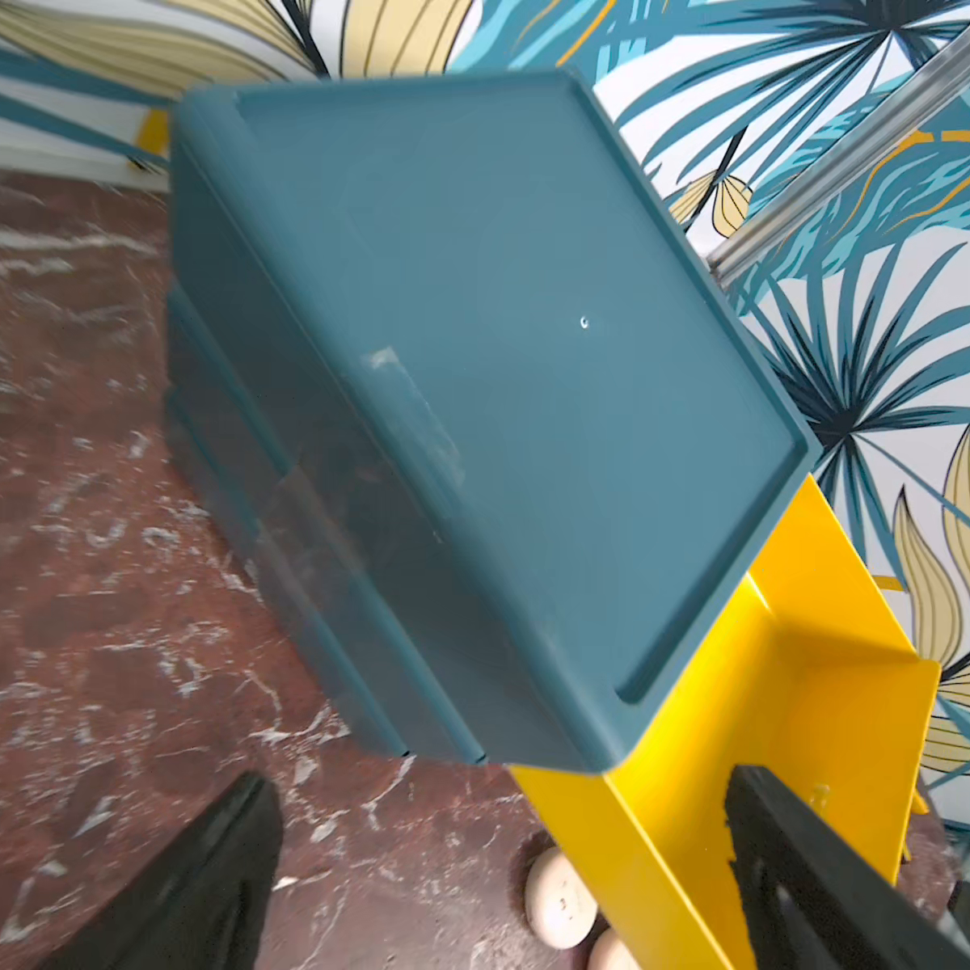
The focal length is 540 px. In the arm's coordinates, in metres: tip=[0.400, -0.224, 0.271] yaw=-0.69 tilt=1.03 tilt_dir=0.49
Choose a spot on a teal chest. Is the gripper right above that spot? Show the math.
Teal chest: at (483, 379)
Spot straight below the gripper: (253, 769)
Error right in the image: about 0.010 m
Error up in the image: about 0.102 m
Image right, in the arm's axes = (cos(yaw), sin(yaw)) = (cos(-0.69), sin(-0.69)) = (0.771, -0.637)
Image up, in the arm's axes = (-sin(yaw), cos(yaw)) = (0.637, 0.771)
Move = error right * image right + error up * image up = 0.010 * (0.771, -0.637) + 0.102 * (0.637, 0.771) = (0.073, 0.072) m
Target = tip + move = (0.400, -0.224) + (0.073, 0.072) = (0.473, -0.152) m
Distance to move = sqrt(0.073^2 + 0.072^2) = 0.103 m
Lined up (within 0.02 m)? 0.103 >= 0.02, so no
